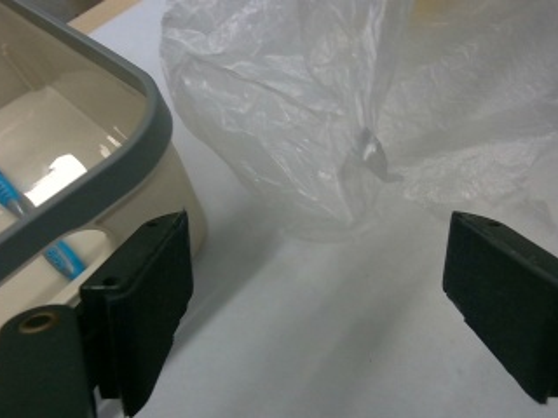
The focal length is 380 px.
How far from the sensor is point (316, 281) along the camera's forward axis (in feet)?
0.618

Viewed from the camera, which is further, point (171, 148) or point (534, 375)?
point (171, 148)

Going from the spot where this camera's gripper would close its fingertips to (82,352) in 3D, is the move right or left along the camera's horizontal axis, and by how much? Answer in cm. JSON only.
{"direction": "left", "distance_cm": 4.3}

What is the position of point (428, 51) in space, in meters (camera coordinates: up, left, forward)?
(0.116, -0.110, 0.273)

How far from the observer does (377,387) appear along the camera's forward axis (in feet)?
0.514

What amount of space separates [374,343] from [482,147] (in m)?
0.134

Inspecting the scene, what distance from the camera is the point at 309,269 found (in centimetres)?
19.3

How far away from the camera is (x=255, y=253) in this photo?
203 mm

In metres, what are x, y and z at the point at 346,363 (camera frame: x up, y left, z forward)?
(-0.068, -0.030, 0.164)

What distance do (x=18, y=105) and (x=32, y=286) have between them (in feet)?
0.604

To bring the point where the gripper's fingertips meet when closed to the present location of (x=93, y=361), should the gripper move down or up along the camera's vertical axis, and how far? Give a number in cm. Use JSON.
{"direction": "down", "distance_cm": 2.0}

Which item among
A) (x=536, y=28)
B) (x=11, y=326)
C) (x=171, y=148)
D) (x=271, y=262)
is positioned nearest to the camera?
(x=11, y=326)

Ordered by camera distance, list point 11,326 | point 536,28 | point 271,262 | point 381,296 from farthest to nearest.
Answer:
point 536,28 → point 271,262 → point 381,296 → point 11,326

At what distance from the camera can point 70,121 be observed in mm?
291

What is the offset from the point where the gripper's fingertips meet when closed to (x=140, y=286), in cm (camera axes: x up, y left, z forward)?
(-0.8, 3.9, -4.3)

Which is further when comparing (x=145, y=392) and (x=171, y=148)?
(x=171, y=148)

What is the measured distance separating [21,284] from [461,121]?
10.84 inches

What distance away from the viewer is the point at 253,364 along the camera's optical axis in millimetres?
171

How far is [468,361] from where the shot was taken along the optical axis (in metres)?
0.157

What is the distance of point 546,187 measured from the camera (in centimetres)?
19.6

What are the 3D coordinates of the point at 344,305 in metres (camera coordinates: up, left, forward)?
(-0.046, -0.031, 0.179)

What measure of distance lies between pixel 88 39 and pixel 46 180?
0.387 ft

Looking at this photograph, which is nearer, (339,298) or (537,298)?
(537,298)

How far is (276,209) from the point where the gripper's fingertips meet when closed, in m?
0.105

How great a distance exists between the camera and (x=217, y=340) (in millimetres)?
180

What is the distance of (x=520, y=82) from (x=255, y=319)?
0.225 metres

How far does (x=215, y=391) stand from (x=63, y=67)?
0.718 feet
